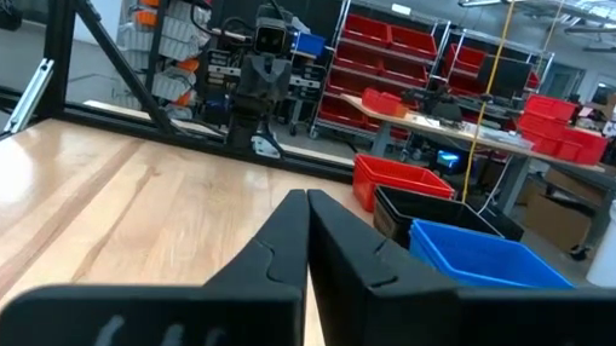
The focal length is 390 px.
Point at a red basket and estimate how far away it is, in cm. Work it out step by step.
Pixel: (366, 30)
Endpoints: (345, 25), (390, 37)
Apparent size = √((390 − 345)² + (37 − 25)²) = 47 px
Real size ≈ 49.7 cm
Depth = focal length × real size ÷ apparent size = 390 × 49.7 ÷ 47 = 412.4 cm
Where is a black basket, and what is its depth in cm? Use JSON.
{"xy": [447, 208], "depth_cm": 61.6}
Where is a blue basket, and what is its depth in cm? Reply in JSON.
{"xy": [484, 260], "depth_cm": 49.5}
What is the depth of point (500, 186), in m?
3.034
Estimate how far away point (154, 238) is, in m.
0.438
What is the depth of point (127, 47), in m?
2.586
